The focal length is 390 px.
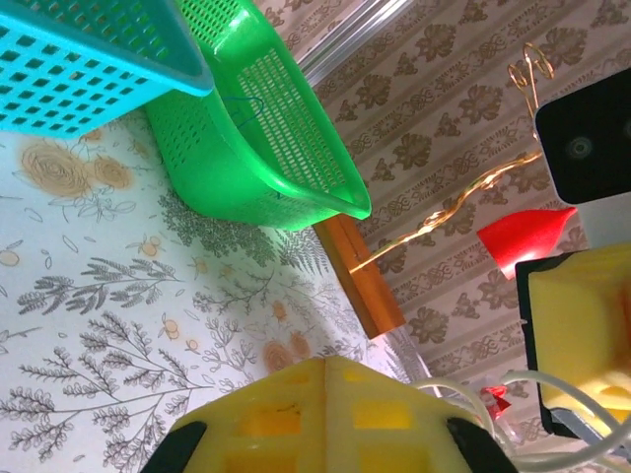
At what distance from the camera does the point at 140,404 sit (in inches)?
8.36

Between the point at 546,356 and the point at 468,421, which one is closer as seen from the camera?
the point at 468,421

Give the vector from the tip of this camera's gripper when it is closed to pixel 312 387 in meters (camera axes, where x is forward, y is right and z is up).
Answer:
(-0.018, -0.003, 0.005)

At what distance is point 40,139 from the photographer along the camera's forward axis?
0.253 meters

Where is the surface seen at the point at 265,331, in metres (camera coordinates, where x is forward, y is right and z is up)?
(0.335, -0.046, -0.082)

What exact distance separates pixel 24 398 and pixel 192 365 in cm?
9.7

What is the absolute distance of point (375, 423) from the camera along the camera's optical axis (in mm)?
73

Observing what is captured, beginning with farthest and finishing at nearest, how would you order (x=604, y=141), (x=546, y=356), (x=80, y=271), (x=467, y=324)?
(x=467, y=324), (x=80, y=271), (x=604, y=141), (x=546, y=356)

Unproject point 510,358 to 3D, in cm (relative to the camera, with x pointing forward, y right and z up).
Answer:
(61.9, 31.0, -19.7)

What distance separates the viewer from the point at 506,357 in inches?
24.44

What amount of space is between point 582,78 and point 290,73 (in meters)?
0.444

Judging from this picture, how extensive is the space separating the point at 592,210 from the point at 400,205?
552 millimetres

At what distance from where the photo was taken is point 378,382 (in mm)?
77

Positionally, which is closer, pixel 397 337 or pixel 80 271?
pixel 80 271

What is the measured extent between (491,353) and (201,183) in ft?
1.799

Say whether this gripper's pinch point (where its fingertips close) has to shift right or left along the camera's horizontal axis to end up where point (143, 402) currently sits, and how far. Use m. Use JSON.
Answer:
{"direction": "left", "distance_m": 0.101}

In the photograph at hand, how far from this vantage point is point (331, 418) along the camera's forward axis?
0.065 meters

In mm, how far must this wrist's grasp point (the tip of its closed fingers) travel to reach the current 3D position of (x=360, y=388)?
21

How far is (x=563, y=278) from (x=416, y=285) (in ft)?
2.022

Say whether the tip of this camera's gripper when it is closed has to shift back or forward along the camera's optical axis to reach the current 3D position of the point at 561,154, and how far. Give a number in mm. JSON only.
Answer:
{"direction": "forward", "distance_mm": 51}

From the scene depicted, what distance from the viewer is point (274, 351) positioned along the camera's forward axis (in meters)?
0.331

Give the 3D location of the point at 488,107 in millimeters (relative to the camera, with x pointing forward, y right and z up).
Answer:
(637, 283, 216)

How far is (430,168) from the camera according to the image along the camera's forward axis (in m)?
0.677

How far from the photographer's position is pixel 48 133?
0.245 m

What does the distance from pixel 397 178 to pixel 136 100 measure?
528 mm

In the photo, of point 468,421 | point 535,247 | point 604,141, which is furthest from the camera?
point 535,247

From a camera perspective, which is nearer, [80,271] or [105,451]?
[105,451]
